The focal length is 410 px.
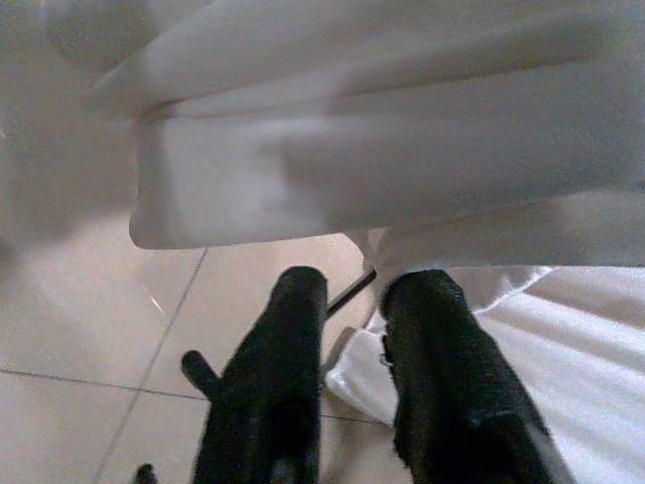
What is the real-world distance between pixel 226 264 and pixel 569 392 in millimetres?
577

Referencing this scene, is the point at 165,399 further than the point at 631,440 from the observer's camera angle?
Yes

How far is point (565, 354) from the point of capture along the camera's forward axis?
0.592m

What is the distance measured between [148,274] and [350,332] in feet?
1.579

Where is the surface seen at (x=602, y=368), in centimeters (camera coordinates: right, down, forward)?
(38.8, 18.5, 55.5)

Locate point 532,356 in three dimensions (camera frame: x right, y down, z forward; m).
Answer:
(0.328, 0.189, 0.625)

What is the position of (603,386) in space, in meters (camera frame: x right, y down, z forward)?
(0.385, 0.208, 0.549)

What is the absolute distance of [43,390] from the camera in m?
0.596

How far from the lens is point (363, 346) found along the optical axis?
888 millimetres

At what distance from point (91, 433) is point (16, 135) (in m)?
0.462

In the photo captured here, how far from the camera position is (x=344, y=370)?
894mm

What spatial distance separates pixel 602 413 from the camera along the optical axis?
54.2 cm

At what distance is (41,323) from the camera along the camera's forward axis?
0.576 meters

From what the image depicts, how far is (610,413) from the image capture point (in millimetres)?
536

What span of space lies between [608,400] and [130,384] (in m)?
0.712

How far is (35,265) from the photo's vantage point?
55.8cm

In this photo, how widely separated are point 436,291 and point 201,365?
71.0 centimetres

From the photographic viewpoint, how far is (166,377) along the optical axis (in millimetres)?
691

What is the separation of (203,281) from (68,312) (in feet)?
0.668
